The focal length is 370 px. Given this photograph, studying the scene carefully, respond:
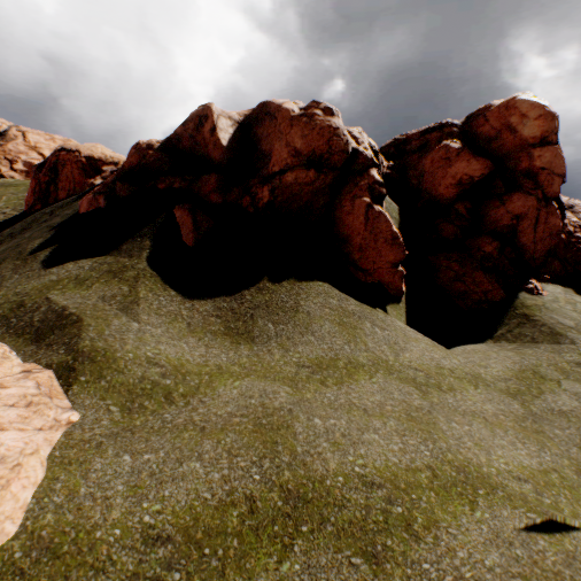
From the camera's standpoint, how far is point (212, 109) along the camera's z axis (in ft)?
40.5

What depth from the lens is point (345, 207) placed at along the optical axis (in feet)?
38.5

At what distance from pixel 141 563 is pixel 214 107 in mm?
12303

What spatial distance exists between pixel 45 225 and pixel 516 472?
1676 centimetres

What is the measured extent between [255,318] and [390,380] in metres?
3.53

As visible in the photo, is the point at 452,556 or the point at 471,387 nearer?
the point at 452,556

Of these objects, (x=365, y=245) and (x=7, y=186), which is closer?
(x=365, y=245)

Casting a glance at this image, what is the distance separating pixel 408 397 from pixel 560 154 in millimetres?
14983

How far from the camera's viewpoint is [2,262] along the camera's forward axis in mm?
11124

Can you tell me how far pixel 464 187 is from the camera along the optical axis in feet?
54.3

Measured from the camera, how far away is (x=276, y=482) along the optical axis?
5.21 metres

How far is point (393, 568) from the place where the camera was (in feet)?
14.3

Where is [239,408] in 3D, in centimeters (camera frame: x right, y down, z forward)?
(-89, 210, 645)

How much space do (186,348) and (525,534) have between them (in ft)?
22.2

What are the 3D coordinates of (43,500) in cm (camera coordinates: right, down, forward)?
(-309, 264, 459)

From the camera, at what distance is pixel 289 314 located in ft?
30.9

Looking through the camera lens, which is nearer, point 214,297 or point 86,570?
point 86,570

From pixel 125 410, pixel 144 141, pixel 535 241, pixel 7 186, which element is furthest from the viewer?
pixel 7 186

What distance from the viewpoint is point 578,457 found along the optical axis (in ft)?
24.6

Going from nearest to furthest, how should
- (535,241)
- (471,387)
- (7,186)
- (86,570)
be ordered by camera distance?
1. (86,570)
2. (471,387)
3. (535,241)
4. (7,186)

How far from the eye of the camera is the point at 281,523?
475 cm

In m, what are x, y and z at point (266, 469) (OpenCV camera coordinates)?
(-0.34, 2.67, 5.38)

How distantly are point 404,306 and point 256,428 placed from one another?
7.71 metres
